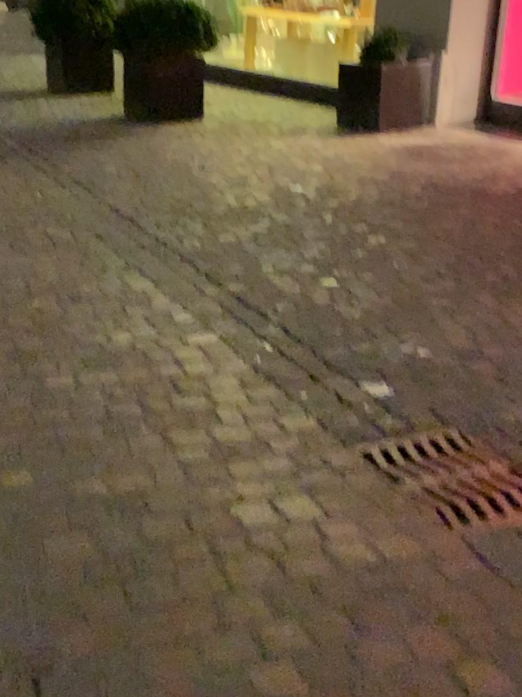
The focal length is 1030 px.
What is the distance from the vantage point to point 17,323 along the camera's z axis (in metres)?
3.62

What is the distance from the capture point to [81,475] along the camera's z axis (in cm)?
267

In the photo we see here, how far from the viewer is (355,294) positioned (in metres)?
4.18

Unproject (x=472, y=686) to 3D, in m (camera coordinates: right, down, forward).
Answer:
(0.40, 0.63, 2.01)

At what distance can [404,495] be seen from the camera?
2.72 meters

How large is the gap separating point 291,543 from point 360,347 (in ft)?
4.32

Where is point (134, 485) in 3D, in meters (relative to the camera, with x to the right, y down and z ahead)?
(-0.32, 0.34, 2.65)

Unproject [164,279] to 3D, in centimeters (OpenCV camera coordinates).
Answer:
(-39, -28, 422)

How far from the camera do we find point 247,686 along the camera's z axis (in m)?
1.96

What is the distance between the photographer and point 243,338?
368cm

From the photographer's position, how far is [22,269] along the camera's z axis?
4.19 m

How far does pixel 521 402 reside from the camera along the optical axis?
329 centimetres

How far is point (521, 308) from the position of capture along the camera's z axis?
4.07 m
